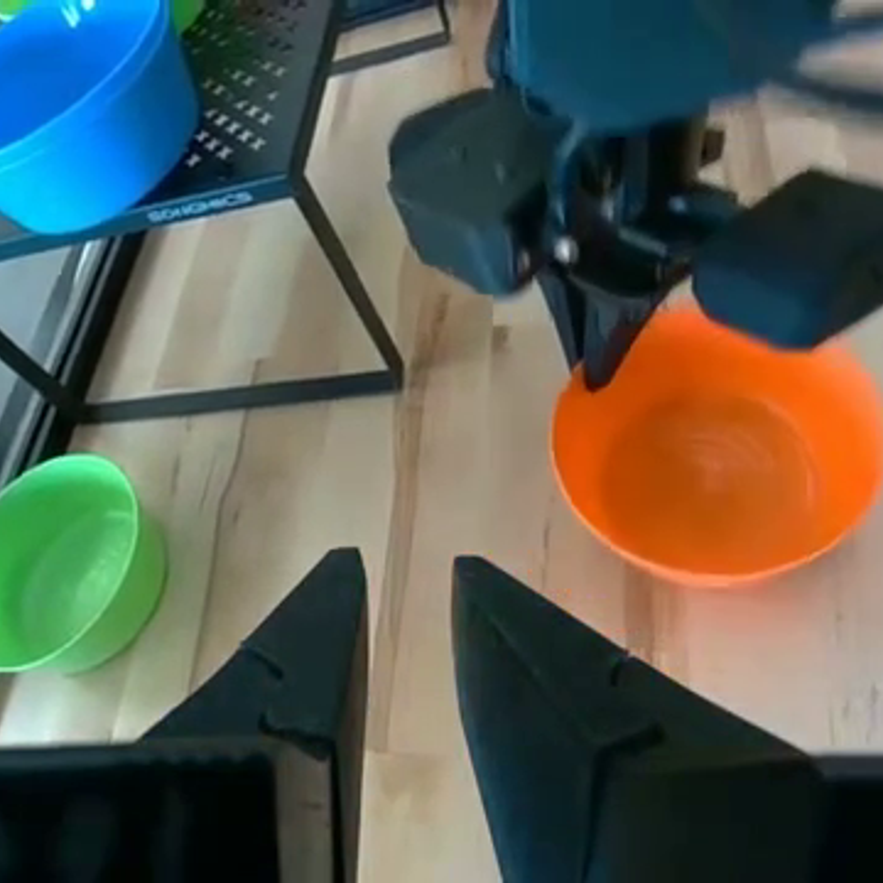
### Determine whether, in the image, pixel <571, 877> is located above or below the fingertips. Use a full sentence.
In the image, pixel <571, 877> is below the fingertips.

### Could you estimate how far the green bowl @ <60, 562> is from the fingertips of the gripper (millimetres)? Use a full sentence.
The straight-line distance between the gripper tips and the green bowl @ <60, 562> is 388 millimetres.

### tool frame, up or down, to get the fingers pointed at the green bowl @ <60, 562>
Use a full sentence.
In the gripper's frame, pointing straight at the green bowl @ <60, 562> requires the gripper to move down.

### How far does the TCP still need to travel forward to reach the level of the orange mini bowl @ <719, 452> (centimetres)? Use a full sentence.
Only counting the approach direction, the orange mini bowl @ <719, 452> is forward of the fingertip plane by 22.2 centimetres.

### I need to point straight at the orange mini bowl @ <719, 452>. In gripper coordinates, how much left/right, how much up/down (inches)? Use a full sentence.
Aligning the claw with the orange mini bowl @ <719, 452> in the end effector's frame takes 5.9 inches right and 2.4 inches down.

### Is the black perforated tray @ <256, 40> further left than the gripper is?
yes

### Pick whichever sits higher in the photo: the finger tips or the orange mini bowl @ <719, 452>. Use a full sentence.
The orange mini bowl @ <719, 452> is higher in the photo.

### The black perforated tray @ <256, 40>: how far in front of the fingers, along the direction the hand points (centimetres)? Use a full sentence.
The gripper's remaining advance to be level with the black perforated tray @ <256, 40> is 31.7 centimetres.

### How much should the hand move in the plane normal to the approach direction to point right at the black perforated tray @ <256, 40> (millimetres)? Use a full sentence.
To center the black perforated tray @ <256, 40> on the tool axis, the gripper moves 52 millimetres left and 109 millimetres up.

